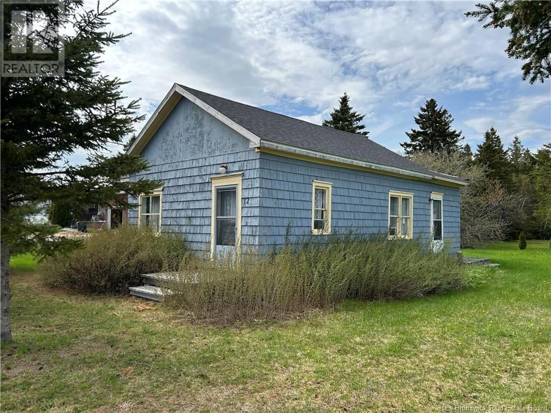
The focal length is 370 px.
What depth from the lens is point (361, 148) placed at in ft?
41.3

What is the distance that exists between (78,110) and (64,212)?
130 centimetres

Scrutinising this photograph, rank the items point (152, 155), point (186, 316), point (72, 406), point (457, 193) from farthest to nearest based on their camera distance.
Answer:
point (457, 193)
point (152, 155)
point (186, 316)
point (72, 406)

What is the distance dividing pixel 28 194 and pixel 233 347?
3092 millimetres

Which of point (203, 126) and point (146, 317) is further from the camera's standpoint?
point (203, 126)

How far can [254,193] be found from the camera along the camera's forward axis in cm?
801

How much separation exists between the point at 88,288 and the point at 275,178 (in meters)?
4.75

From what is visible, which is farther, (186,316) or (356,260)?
(356,260)

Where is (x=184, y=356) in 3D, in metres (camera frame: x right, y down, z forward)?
(-1.08, 1.78, 4.33)

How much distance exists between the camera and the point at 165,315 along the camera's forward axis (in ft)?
20.5

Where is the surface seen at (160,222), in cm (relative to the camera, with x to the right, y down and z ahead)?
(-333, 48, 1058)

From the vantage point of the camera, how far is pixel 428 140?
35906 millimetres

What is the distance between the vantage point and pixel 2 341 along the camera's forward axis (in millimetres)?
4445

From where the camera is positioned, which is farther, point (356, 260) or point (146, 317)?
point (356, 260)

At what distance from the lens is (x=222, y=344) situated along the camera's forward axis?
479 centimetres

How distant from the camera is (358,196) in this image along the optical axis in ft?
34.1

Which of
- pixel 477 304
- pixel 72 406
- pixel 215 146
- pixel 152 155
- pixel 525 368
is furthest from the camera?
pixel 152 155

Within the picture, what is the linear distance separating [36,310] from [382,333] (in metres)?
5.92

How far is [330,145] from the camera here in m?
10.8

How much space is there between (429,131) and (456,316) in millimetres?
33304

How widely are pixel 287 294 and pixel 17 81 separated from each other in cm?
480

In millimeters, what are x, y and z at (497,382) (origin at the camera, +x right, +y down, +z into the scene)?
(2228, 1767, 3668)

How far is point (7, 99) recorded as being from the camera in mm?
4168
